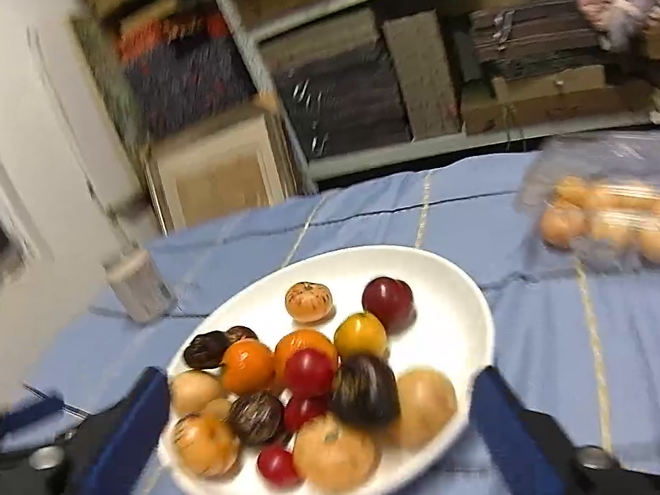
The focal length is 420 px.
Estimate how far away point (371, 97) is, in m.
1.24
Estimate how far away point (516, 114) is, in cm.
106.7
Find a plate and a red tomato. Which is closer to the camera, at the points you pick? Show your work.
Plate: pixel (452, 334), depth ≈ 28.0 cm
Red tomato: pixel (309, 370), depth ≈ 23.8 cm
Comparison: 23.8 < 28.0
Closer: red tomato
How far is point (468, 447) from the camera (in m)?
0.22
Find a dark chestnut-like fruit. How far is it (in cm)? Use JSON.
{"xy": [208, 349], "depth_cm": 30.3}
